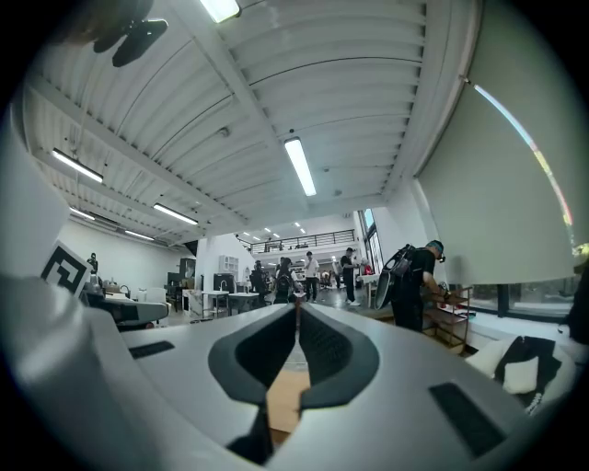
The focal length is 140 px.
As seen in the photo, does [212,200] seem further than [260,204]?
No

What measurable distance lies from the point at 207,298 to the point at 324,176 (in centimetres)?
458.0

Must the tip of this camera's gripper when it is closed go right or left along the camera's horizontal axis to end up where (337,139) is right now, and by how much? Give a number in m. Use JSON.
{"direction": "right", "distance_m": 0.559}

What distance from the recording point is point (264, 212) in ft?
12.015

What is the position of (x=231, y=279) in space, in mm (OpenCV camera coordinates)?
(-2108, 1384, 4123)

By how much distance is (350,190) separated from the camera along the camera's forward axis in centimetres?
289.5

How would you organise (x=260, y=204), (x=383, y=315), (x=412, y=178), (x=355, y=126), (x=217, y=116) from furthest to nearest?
(x=260, y=204) → (x=383, y=315) → (x=412, y=178) → (x=355, y=126) → (x=217, y=116)

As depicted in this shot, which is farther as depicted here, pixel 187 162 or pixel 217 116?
pixel 187 162

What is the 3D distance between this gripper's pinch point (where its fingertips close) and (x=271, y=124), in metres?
1.937

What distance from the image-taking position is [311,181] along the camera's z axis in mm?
2029

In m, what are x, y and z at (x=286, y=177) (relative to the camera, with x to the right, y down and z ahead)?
(-0.184, -1.024, 2.304)

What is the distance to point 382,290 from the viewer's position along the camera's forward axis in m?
1.391

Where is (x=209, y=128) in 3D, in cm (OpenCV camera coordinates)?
(-107.2, -131.7, 128.2)

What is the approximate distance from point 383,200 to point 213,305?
18.242 ft

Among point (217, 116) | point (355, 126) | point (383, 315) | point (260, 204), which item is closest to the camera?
point (217, 116)

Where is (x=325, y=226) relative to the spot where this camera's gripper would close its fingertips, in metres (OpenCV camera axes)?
(1.163, -0.436, 5.558)

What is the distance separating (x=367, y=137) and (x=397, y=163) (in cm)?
82.9

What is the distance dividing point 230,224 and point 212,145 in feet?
9.061

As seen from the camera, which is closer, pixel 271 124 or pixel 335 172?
pixel 271 124

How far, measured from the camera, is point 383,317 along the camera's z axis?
2164 mm

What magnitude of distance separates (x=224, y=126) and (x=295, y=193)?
176.3cm

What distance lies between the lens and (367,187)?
277.7 cm

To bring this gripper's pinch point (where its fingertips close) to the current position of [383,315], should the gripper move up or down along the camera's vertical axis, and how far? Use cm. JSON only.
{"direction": "down", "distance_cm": 149.5}

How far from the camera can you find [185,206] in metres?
2.845

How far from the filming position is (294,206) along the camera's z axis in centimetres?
345.1

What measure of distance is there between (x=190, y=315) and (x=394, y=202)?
6.004m

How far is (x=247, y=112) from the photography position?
120.8cm
